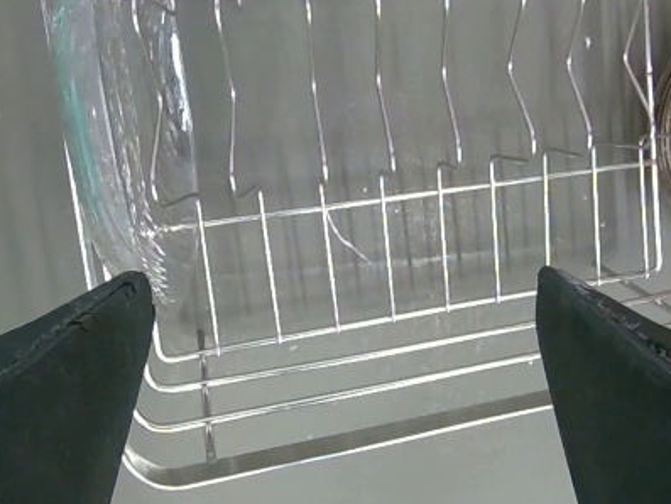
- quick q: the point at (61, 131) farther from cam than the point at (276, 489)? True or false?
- false
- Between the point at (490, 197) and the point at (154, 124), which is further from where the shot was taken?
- the point at (490, 197)
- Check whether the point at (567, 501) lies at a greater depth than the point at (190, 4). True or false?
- true
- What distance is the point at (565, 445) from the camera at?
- approx. 13.1 cm
